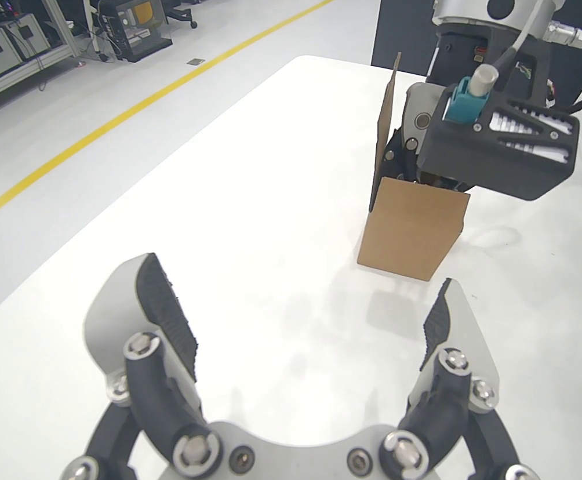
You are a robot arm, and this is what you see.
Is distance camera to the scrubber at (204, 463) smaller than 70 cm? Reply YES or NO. No scrubber visible.
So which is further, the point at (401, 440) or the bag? Not visible.
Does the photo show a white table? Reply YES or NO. YES.
